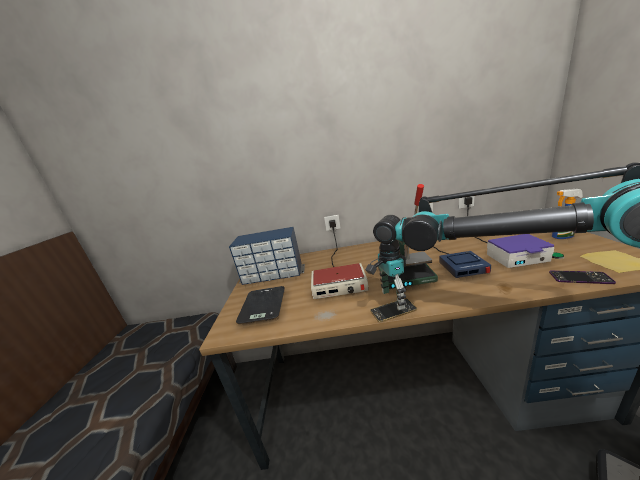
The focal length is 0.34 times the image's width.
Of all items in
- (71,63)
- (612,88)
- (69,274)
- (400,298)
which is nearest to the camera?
(400,298)

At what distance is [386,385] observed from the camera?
4.659 feet

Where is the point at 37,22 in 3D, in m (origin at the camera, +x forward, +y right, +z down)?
(1.040, -1.215, -0.936)

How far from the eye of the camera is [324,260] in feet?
4.324

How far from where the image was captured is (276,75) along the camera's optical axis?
3.691ft

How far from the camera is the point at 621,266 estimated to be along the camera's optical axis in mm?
866

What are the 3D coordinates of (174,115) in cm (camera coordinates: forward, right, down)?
(117.8, -70.9, -60.7)

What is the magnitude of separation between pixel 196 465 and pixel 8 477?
2.177ft

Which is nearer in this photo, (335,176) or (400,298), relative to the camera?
(400,298)

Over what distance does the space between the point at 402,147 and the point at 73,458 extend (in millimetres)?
1862

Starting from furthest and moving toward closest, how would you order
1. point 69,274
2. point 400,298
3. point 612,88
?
point 69,274 > point 612,88 > point 400,298

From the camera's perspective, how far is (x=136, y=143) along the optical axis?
122.1cm

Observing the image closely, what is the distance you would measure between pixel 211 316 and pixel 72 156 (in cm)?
112.2

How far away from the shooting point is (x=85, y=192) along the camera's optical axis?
4.280ft

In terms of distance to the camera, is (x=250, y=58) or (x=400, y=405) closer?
(x=250, y=58)

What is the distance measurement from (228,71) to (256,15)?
0.253m

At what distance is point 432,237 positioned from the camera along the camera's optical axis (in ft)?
2.084

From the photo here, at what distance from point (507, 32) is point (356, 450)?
2.042 metres

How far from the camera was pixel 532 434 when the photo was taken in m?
1.093

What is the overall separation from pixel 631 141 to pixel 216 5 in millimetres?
1781

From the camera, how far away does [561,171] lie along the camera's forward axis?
1.251 meters

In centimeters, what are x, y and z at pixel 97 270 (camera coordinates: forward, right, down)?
(147.6, -135.9, 18.6)

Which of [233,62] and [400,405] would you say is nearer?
[233,62]
